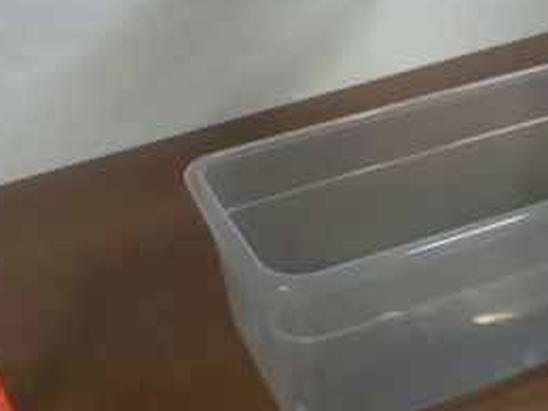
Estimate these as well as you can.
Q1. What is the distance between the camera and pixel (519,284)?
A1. Roughly 0.310 meters

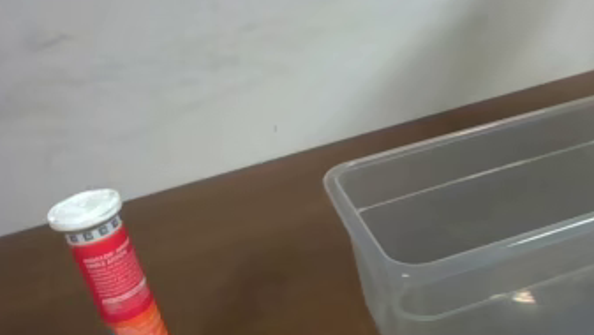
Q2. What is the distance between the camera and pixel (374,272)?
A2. Roughly 0.289 meters

